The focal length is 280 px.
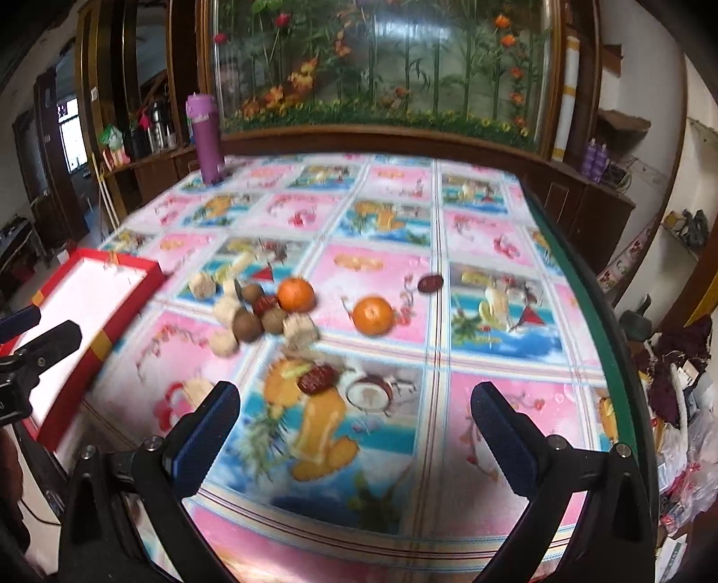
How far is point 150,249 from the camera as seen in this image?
0.342 m

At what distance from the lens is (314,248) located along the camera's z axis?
32.1 centimetres

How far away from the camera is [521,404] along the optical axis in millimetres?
176

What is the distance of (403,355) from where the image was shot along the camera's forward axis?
21.5cm

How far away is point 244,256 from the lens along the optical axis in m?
0.313

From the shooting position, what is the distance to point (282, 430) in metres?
0.168

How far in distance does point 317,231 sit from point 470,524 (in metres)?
0.348

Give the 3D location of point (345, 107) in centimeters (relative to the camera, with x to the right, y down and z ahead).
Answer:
(-5.0, -95.9, 111.1)

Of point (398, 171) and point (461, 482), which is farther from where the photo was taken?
point (398, 171)

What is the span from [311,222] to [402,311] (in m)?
0.198

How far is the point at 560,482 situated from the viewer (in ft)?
0.144

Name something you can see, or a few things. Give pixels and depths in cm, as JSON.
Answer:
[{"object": "round orange tangerine", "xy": [295, 293], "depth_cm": 23.1}, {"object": "dark red date", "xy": [266, 305], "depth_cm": 22.9}, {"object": "tall purple flask", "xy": [205, 137], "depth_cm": 45.8}]

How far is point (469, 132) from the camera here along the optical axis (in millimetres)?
1053

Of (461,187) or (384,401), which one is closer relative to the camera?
(384,401)

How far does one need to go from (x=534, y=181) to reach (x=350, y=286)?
1.305m

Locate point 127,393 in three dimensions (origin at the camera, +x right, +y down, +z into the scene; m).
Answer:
(-0.202, 0.080, 0.173)

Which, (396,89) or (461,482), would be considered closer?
(461,482)

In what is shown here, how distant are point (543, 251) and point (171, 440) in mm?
444
